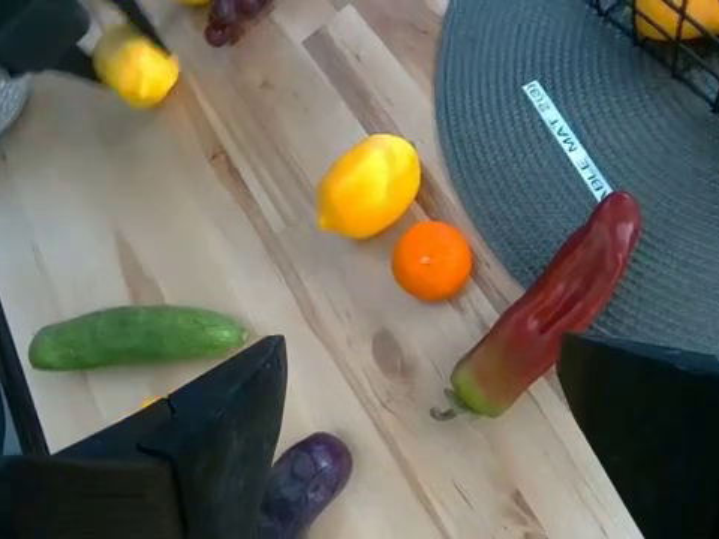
1. Would the horizontal pixel coordinate of the centre be smaller than that of the cucumber?
(a) yes (b) no
b
2. After rotating the picture half a turn, is the red chili near x=548, y=306 on the right or left of the cucumber?
(a) right (b) left
b
